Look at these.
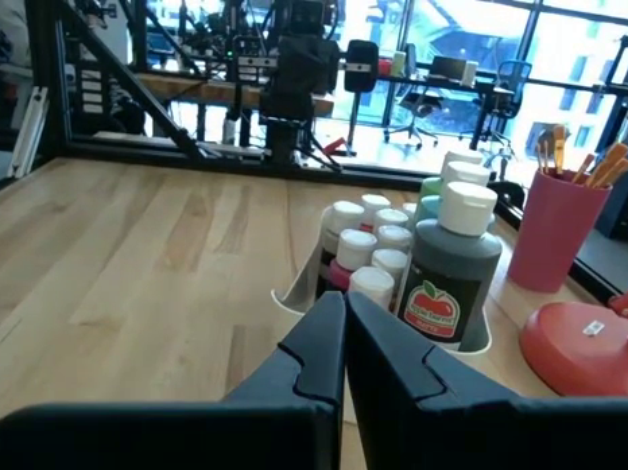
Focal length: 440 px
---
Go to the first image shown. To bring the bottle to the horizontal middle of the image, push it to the left.
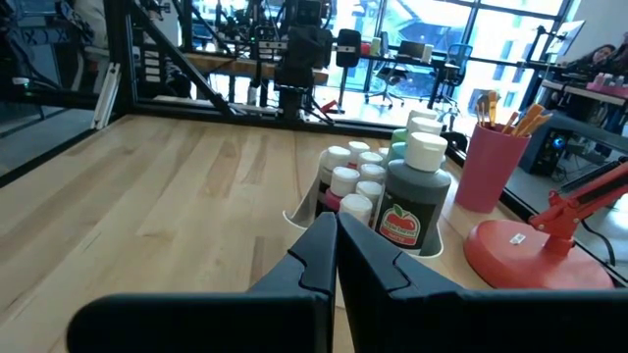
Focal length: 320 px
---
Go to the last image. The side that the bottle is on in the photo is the right.
